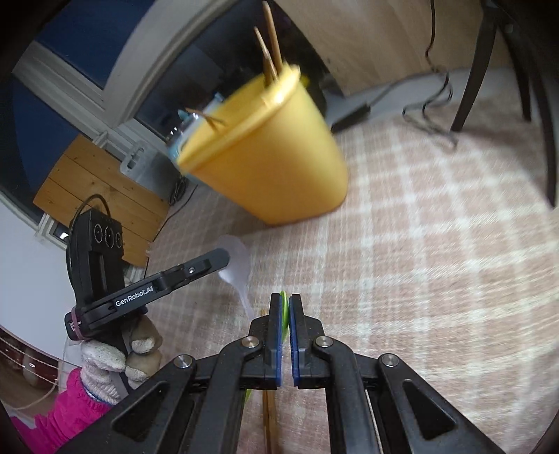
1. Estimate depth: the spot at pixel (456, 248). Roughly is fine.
13 centimeters
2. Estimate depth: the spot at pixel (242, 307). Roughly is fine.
25 centimeters
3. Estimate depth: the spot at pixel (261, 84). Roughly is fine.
19 centimeters
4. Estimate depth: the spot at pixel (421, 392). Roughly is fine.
4 centimeters
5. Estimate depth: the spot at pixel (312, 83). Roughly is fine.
28 centimeters
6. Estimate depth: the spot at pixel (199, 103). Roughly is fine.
51 centimeters
